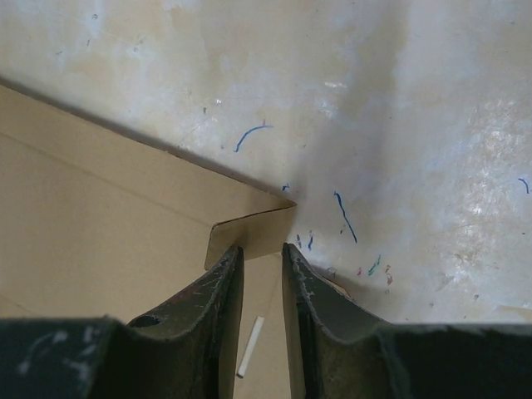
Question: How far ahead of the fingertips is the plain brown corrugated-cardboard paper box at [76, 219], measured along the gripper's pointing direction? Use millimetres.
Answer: 41mm

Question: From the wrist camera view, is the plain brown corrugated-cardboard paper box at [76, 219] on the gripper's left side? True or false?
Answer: true

